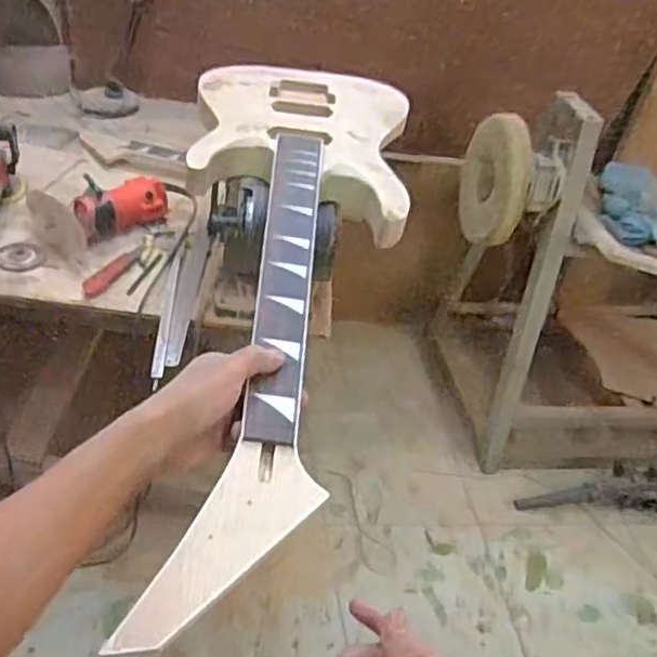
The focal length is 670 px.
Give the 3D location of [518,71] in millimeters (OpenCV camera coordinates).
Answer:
(420, -579, 1791)

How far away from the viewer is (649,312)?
228.2cm

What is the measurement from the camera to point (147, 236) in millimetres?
1231

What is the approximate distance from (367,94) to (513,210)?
1.797 ft

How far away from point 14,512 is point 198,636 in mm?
1091

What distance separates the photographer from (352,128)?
0.952 meters

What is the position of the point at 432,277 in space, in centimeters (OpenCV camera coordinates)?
(28.6, -12.9, 214.8)

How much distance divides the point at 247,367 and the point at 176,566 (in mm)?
159

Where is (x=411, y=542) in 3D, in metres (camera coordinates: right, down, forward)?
(0.190, 0.535, 1.636)

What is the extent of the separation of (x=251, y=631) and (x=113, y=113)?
122.6 cm

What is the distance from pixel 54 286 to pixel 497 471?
1282 mm

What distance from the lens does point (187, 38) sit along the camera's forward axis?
1646 mm

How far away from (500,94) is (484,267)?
1.413 feet

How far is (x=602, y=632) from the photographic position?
1.550 m

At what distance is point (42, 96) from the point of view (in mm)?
1567

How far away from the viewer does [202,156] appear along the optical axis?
0.840 metres

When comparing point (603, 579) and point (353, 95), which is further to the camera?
point (603, 579)

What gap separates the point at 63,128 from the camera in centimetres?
152.2

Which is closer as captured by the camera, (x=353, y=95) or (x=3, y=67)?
(x=353, y=95)

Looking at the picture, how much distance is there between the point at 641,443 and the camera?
1.883 metres

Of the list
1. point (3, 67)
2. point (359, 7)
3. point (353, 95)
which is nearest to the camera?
point (353, 95)

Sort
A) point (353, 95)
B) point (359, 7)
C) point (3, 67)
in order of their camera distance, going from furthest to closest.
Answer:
point (359, 7), point (3, 67), point (353, 95)
